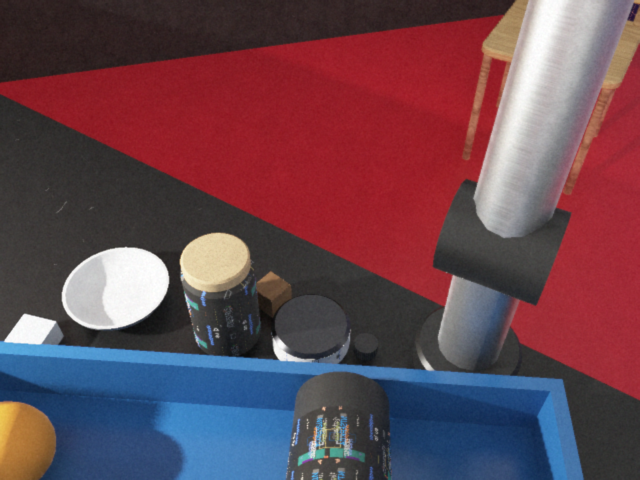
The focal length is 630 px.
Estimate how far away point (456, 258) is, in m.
0.525
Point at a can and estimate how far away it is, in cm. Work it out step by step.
Location: (311, 330)
Edges: (271, 325), (349, 330)
Apparent size = √((349 - 271)² + (330 - 325)²) = 78 px
True size ≈ 8.3 cm
Distance = focal length × true size / apparent size = 630 × 8.3 / 78 = 67.0 cm
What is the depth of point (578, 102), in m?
0.432
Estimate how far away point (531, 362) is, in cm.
68.4
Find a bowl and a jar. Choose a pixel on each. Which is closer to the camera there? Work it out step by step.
Bowl: pixel (115, 289), depth ≈ 74.6 cm
Jar: pixel (221, 294), depth ≈ 60.5 cm
Depths: 60.5 < 74.6
Answer: jar
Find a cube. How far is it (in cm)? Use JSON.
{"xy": [272, 293], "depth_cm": 70.8}
